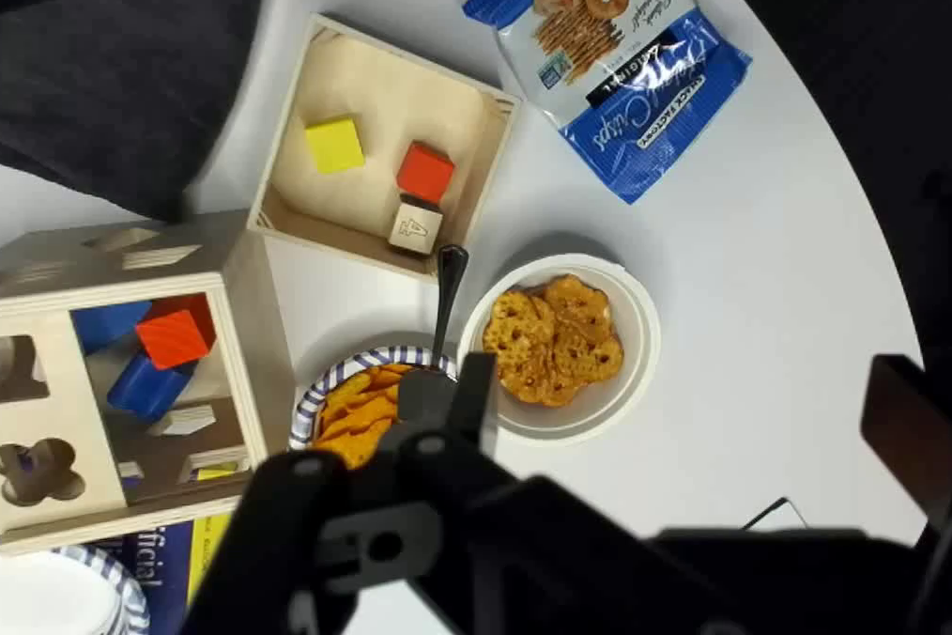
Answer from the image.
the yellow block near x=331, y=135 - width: 3.0cm
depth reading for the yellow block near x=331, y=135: 43.3cm
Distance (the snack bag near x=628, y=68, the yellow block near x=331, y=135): 20.7cm
